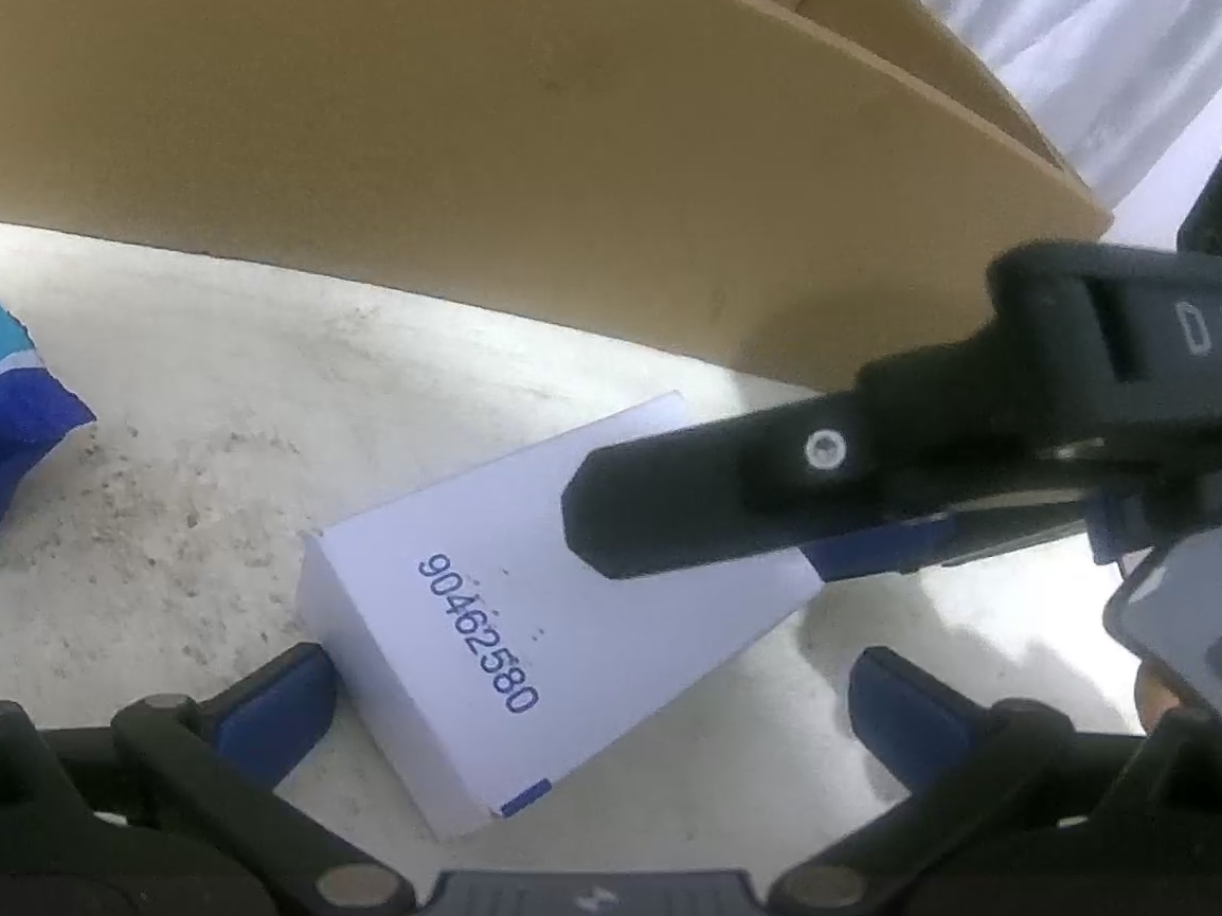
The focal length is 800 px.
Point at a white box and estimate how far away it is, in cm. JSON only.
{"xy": [477, 731], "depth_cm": 12.3}
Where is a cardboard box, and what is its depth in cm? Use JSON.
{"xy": [341, 14], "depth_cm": 15.1}
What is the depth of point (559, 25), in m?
0.16
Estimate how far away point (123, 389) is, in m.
0.17
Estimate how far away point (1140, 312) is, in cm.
6.1
